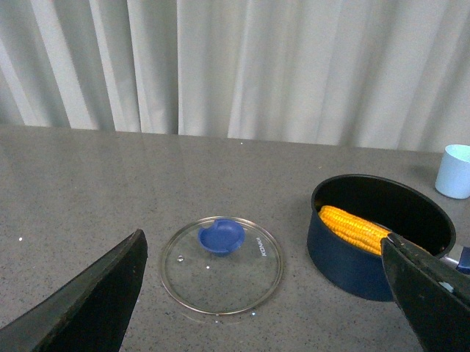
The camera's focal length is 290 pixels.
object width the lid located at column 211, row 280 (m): 0.166
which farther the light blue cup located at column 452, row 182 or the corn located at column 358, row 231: light blue cup
